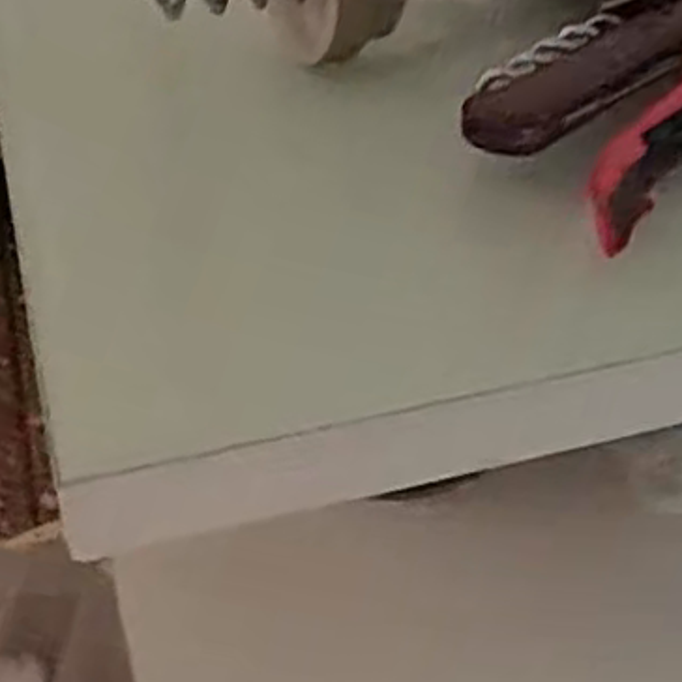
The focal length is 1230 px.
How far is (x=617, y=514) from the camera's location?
360 mm

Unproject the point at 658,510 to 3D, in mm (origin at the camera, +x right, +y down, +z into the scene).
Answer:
(93, 50, 358)

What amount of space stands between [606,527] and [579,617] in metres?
0.03

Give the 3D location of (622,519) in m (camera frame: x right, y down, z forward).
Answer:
(0.083, 0.053, 0.360)

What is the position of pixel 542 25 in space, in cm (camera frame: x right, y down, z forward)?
(4.4, -6.8, 26.8)

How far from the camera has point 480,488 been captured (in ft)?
1.20

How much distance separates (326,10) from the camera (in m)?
0.27

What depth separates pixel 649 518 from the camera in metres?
0.36

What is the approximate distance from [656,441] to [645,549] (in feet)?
0.11

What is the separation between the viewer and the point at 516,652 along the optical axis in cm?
36.5

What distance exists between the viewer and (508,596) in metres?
0.36

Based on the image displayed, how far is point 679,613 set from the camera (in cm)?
35.9

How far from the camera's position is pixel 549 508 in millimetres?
362

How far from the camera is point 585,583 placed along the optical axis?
36.2 cm

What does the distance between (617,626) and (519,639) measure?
0.03 m
